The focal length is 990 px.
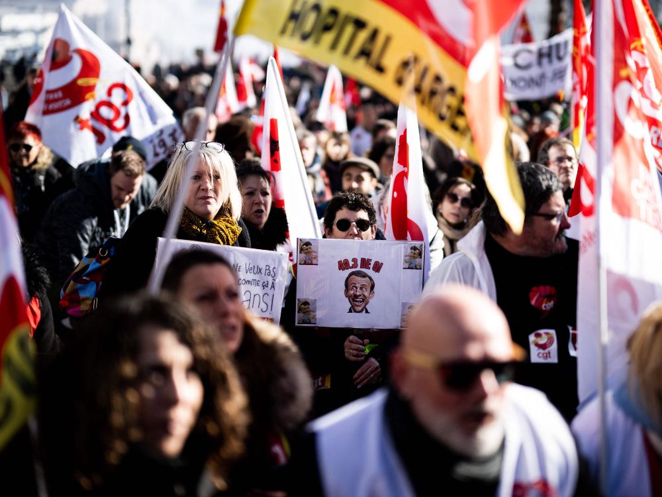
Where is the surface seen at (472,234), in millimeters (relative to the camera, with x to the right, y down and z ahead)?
(585, -56, 4056)

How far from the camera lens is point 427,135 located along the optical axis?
16.5 m

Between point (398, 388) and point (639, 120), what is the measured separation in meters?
1.77

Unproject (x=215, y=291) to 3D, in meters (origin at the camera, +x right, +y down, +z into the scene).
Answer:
(-0.34, 0.13, 2.92)

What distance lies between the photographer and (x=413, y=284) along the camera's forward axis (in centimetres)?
500

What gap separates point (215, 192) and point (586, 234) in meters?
2.04

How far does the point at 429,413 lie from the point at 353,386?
101 inches

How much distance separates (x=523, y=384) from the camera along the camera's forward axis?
12.8 ft

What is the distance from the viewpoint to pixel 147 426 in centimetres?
239

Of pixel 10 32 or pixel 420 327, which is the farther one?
pixel 10 32

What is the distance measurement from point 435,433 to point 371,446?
16cm

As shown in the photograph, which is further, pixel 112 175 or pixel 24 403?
pixel 112 175

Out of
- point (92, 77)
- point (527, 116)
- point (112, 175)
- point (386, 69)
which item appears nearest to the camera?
point (386, 69)

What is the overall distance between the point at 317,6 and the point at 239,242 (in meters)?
2.24

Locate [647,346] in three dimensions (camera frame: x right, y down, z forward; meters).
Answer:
(0.89, 0.28, 2.76)

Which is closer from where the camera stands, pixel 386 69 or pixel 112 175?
pixel 386 69

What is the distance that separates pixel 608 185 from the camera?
3.42 meters

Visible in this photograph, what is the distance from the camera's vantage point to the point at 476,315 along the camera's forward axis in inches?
93.3

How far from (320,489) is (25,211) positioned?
5742 millimetres

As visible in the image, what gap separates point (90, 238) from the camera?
6.69 meters

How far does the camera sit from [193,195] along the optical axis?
4.89 meters

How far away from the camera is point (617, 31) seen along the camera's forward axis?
3.84 meters

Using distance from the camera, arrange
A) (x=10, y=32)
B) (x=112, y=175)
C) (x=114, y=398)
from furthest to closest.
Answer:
(x=10, y=32) → (x=112, y=175) → (x=114, y=398)
